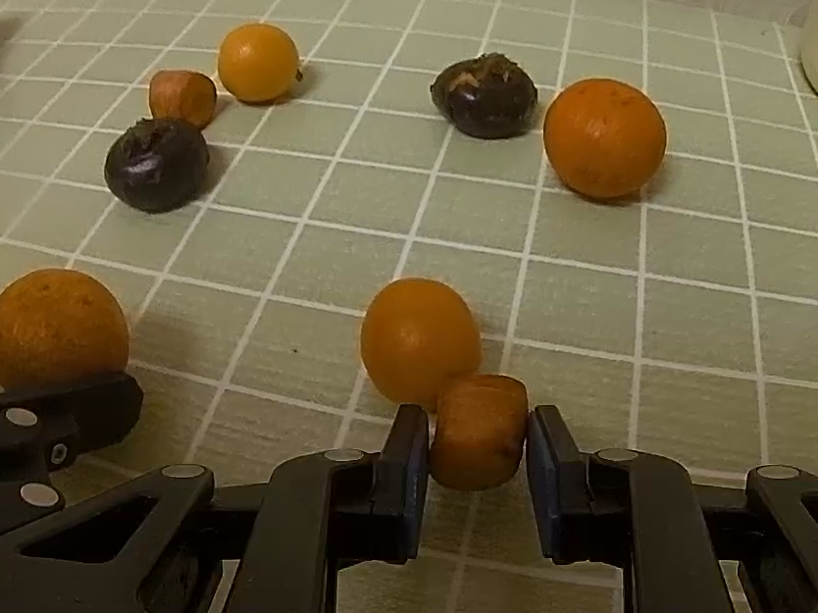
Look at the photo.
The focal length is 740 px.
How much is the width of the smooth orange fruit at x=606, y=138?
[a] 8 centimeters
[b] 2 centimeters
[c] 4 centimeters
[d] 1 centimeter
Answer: [c] 4 centimeters
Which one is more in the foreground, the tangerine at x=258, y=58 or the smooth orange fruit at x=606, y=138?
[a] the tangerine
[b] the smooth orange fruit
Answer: [b] the smooth orange fruit
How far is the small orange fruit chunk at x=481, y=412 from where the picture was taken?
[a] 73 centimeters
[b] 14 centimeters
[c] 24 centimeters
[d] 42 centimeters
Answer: [b] 14 centimeters
